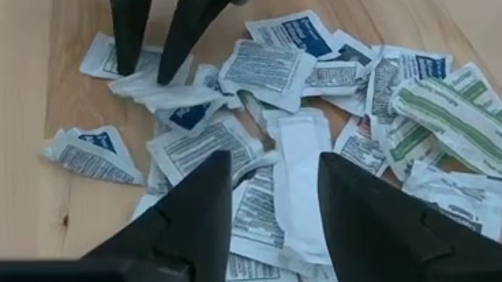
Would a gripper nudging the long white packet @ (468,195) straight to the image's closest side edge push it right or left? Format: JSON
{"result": "right"}
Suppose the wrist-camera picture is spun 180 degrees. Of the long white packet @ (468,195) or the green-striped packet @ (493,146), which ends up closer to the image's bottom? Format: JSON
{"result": "the green-striped packet"}
